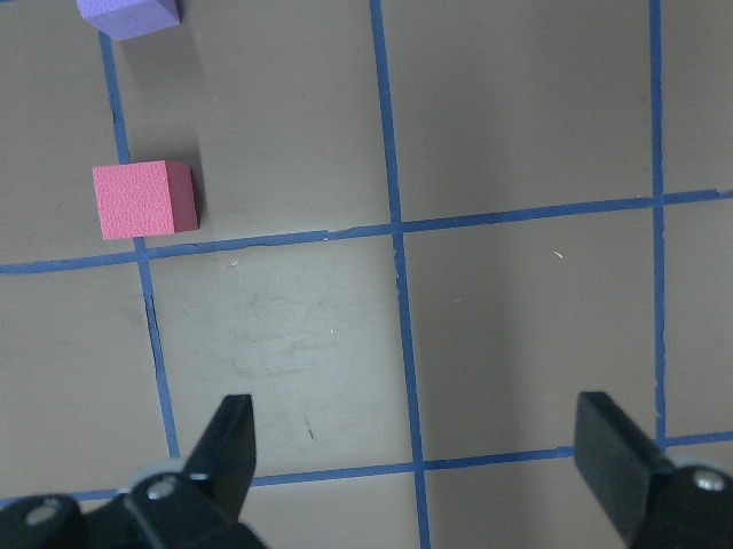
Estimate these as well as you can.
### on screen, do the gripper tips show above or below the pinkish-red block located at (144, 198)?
In the image, the gripper tips are below the pinkish-red block located at (144, 198).

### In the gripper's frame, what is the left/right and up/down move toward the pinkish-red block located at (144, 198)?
You'd move 20.4 centimetres to the left and 4.1 centimetres up.

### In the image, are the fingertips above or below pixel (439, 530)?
The fingertips appear above pixel (439, 530) in the image.

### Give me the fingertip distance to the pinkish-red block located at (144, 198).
About 35.1 centimetres straight-line.

